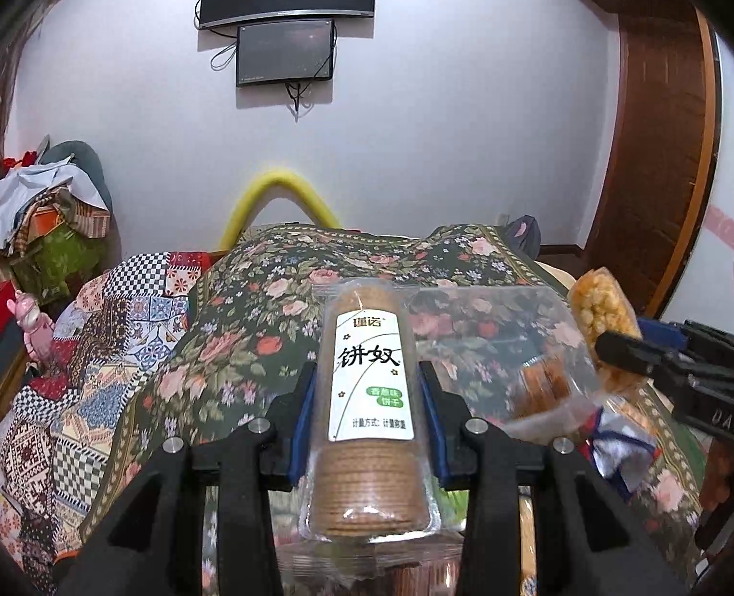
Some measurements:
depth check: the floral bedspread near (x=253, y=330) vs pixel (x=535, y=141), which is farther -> Seen from the camera, of the floral bedspread near (x=253, y=330) and pixel (x=535, y=141) the further one is pixel (x=535, y=141).
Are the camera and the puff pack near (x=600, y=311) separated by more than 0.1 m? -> yes
